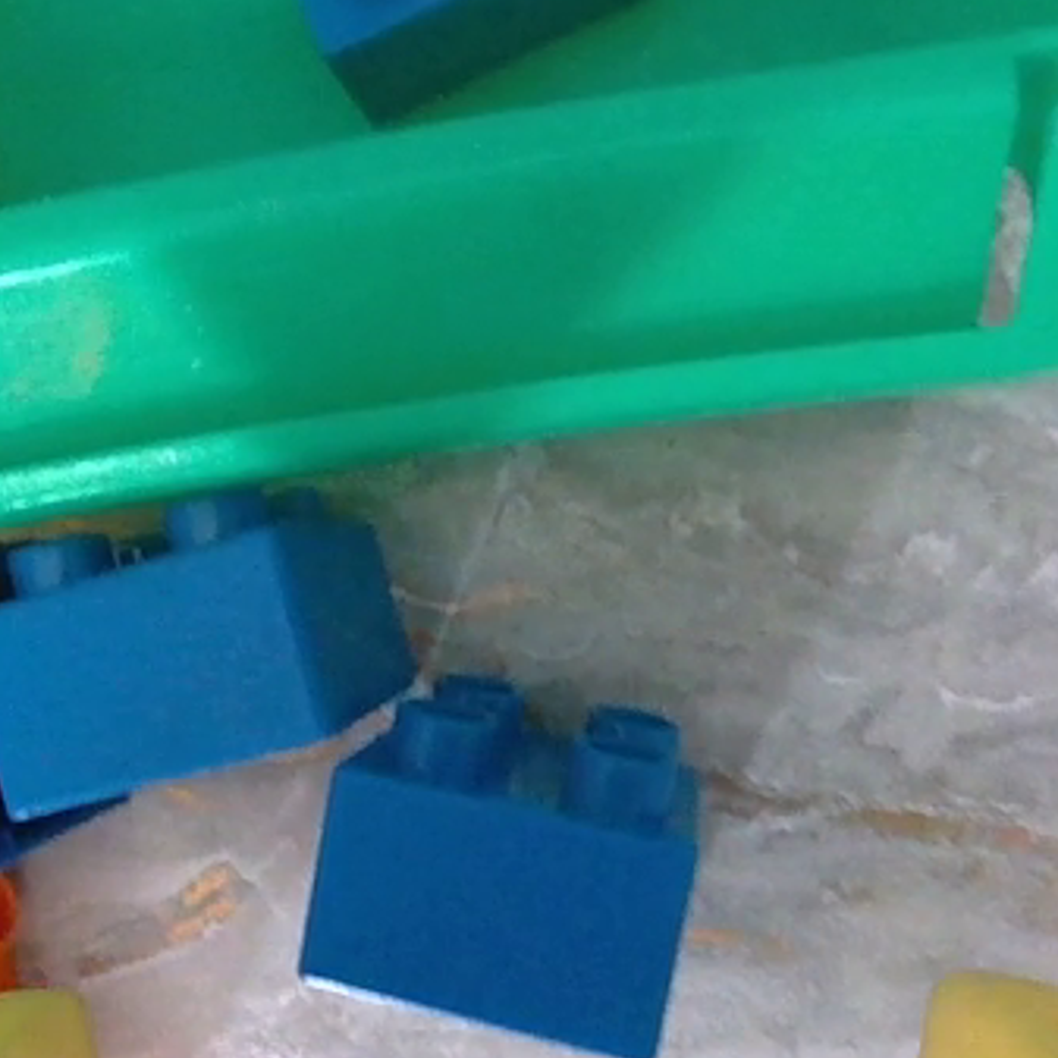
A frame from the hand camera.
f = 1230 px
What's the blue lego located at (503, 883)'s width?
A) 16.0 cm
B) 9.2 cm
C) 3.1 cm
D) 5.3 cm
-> C
